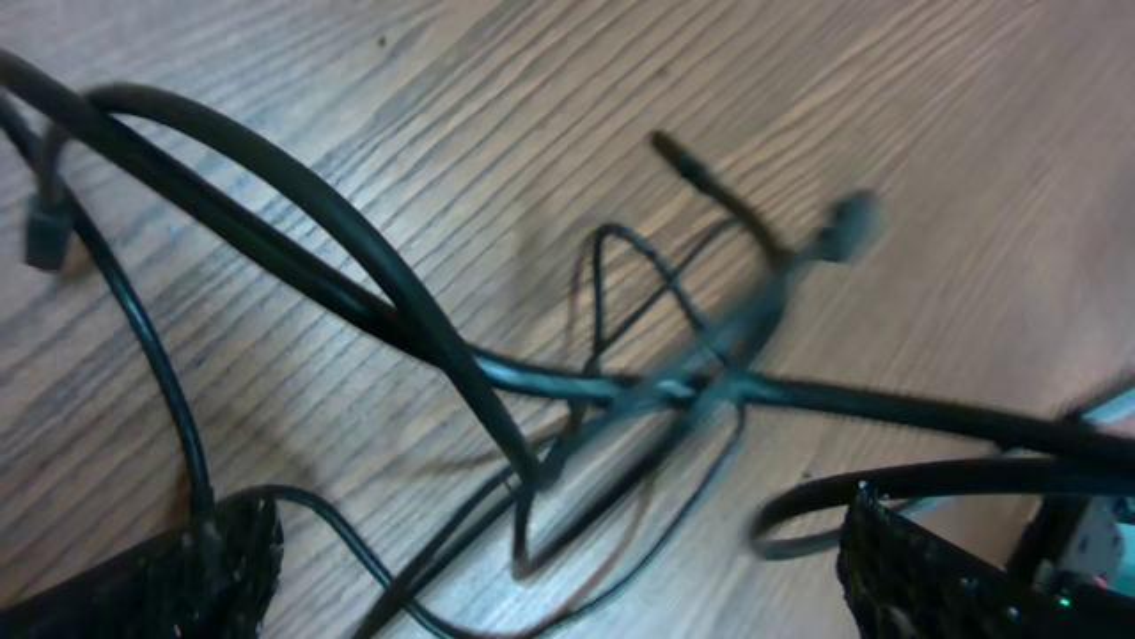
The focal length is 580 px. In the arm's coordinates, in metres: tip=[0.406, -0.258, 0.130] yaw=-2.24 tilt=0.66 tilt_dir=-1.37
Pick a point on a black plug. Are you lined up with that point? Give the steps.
Black plug: pixel (48, 219)
Spot straight below the gripper: (402, 419)
Gap right in the image ≈ -0.105 m
Gap up in the image ≈ 0.065 m
Image right, in the arm's axes = (cos(yaw), sin(yaw)) = (cos(-2.24), sin(-2.24)) = (-0.620, -0.784)
Image up, in the arm's axes = (-sin(yaw), cos(yaw)) = (0.784, -0.620)
Move = gap right * image right + gap up * image up = -0.105 * (-0.620, -0.784) + 0.065 * (0.784, -0.620) = (0.116, 0.042) m
Target = tip + move = (0.406, -0.258) + (0.116, 0.042) = (0.522, -0.216) m
Length of the move = sqrt(0.116^2 + 0.042^2) = 0.123 m
Lined up (within 0.02 m)? 0.123 >= 0.02, so no
